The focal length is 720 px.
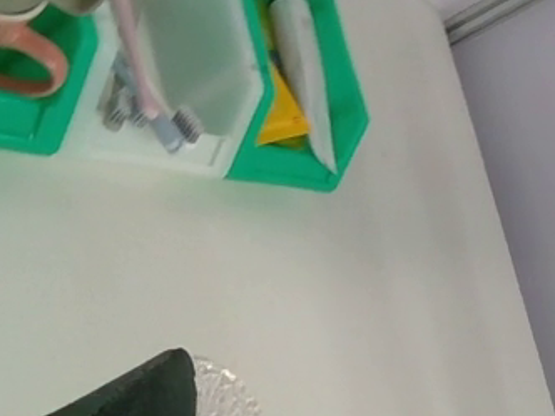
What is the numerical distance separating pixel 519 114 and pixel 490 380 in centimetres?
39.4

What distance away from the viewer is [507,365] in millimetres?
776

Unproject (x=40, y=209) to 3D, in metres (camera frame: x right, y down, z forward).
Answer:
(-0.125, 0.002, 0.423)

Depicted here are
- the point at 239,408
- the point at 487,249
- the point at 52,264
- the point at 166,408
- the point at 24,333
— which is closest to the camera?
the point at 166,408

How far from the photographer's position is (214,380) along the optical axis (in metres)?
0.463

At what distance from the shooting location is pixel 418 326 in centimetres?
66.4

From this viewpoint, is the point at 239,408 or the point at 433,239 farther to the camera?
the point at 433,239

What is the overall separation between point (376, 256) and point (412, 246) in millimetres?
70

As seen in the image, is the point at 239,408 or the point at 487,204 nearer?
the point at 239,408

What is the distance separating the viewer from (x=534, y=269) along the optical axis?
913mm

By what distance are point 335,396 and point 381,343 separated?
0.089 metres

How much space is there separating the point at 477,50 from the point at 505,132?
0.128 metres

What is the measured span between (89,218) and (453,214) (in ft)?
1.571

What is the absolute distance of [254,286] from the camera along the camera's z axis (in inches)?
20.56

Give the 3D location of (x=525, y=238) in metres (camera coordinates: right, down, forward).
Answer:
(0.333, 0.039, 0.925)

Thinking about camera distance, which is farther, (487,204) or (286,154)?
(487,204)

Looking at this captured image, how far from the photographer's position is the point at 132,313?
43.8cm

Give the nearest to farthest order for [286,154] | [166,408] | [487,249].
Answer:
[166,408]
[286,154]
[487,249]

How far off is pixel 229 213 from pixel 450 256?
0.325m

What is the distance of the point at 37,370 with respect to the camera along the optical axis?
15.10 inches

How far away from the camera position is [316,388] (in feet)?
1.739

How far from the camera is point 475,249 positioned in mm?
817

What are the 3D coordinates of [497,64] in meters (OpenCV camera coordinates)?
(0.305, -0.200, 0.978)
